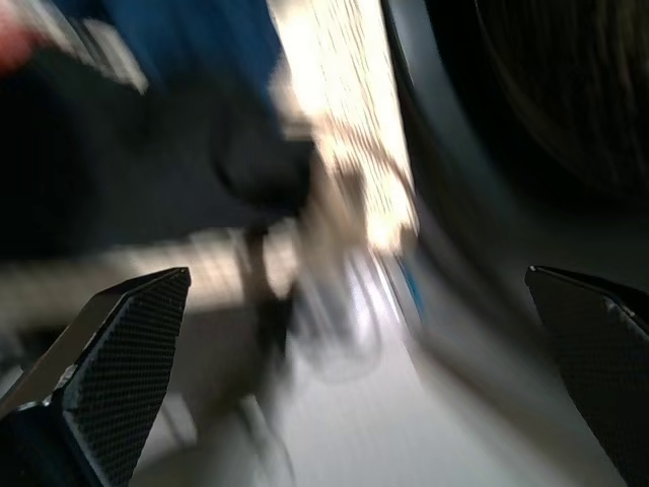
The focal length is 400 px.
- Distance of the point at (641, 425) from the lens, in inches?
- It's roughly 2.9 inches from the lens.
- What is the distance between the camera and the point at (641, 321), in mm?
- Estimated at 72 millimeters.
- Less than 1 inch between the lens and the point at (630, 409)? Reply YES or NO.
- NO
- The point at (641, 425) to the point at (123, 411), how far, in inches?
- 3.7 inches or so.
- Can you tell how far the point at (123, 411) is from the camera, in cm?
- Close to 7.0 centimeters.
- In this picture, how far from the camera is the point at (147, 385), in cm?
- Depth: 8.0 centimeters.
